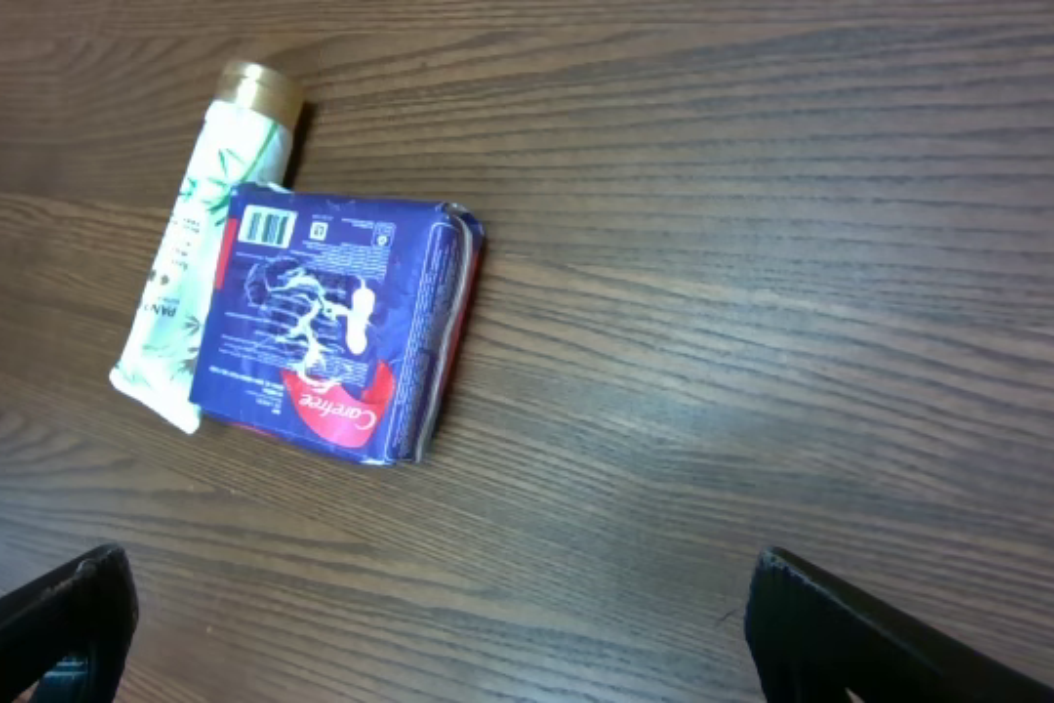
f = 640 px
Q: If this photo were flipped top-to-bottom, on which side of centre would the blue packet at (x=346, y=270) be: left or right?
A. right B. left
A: B.
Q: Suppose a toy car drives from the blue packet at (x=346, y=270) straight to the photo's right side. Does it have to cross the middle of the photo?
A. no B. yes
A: B.
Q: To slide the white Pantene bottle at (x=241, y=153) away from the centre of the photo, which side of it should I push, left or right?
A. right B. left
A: A.
